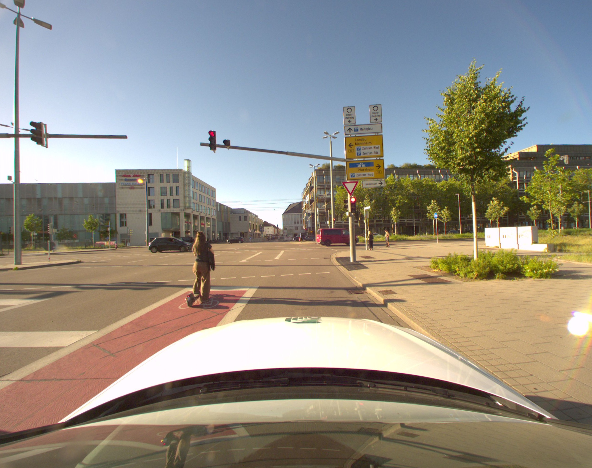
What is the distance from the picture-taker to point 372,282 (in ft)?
21.5

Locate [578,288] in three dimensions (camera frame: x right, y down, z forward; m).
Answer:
(5.95, 1.17, 4.73)

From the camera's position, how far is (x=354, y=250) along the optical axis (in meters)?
18.4

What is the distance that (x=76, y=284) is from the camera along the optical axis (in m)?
7.11

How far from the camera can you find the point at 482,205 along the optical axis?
60404mm

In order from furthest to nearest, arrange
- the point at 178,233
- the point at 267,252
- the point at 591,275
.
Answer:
the point at 178,233, the point at 267,252, the point at 591,275

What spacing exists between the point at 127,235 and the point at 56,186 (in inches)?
974

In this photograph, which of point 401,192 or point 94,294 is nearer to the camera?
point 94,294

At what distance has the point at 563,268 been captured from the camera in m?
6.63

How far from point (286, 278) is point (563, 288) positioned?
6.79 metres

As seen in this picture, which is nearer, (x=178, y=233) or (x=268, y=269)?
(x=268, y=269)

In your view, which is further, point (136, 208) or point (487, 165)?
point (136, 208)

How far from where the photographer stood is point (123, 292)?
5988 mm

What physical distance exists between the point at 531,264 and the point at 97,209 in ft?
268

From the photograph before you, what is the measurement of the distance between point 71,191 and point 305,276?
81464mm

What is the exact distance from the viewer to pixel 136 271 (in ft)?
31.4

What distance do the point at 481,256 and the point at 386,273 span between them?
11.7 ft

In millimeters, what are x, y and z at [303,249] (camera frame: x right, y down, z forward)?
(292, 1560, 20968)

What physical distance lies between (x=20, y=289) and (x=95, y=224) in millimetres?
44727

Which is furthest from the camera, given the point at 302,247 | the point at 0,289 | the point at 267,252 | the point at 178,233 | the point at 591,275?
the point at 178,233

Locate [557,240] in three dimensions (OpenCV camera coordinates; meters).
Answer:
(19.00, 0.61, 16.35)

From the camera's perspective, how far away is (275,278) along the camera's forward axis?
7.47 m

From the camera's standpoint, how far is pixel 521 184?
69978 millimetres
